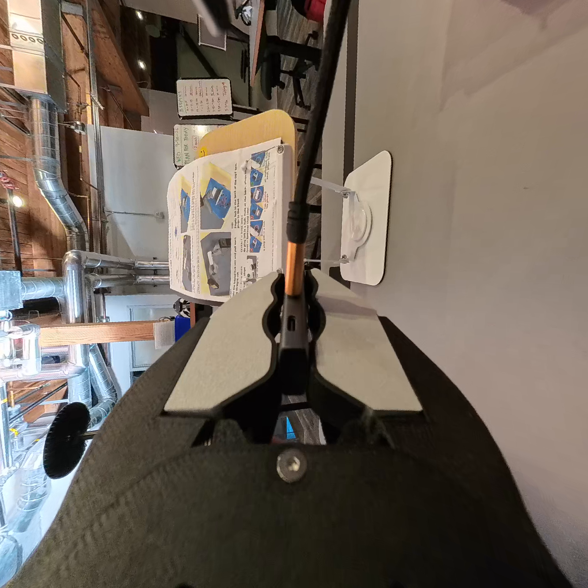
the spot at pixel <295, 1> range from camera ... 207.6 cm.
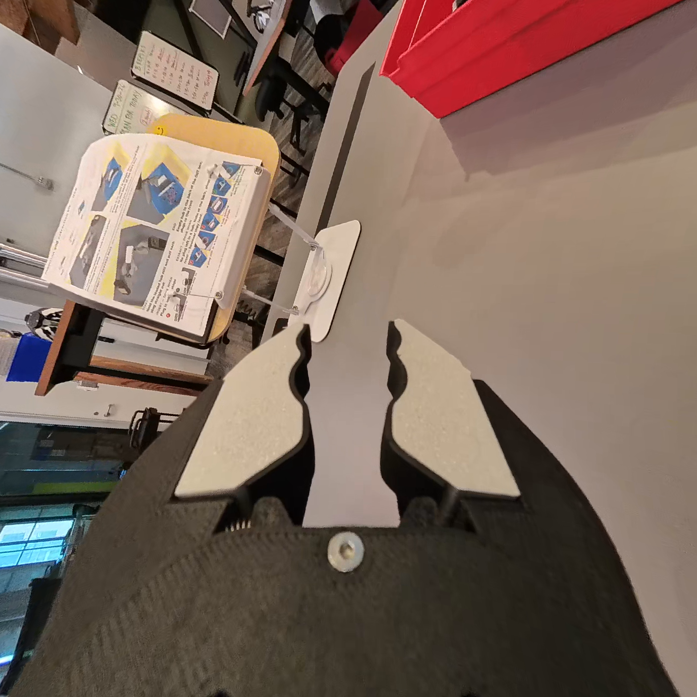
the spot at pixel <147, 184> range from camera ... 45.9 cm.
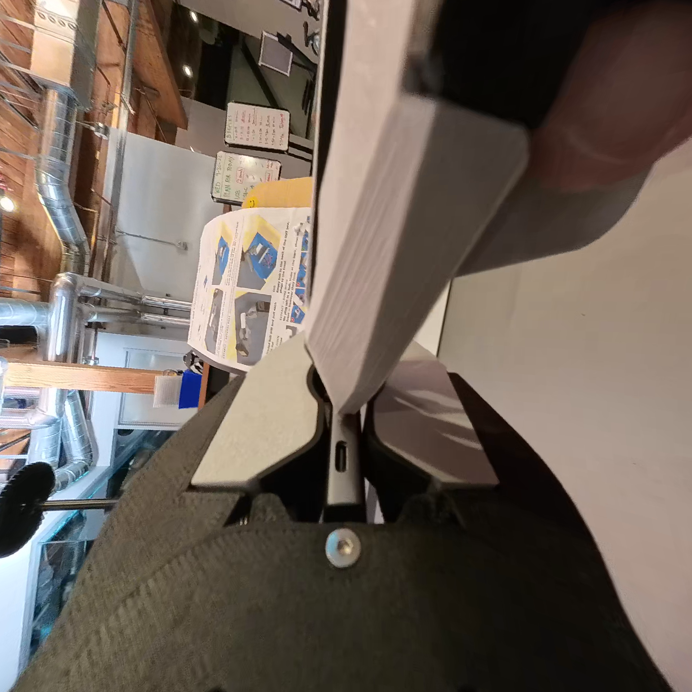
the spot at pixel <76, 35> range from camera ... 239.9 cm.
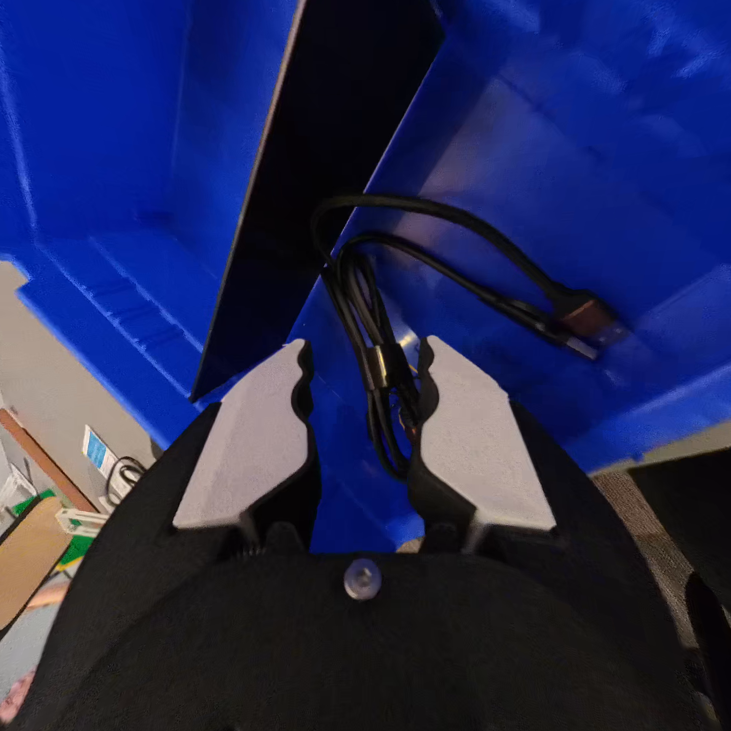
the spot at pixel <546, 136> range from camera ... 11.3 cm.
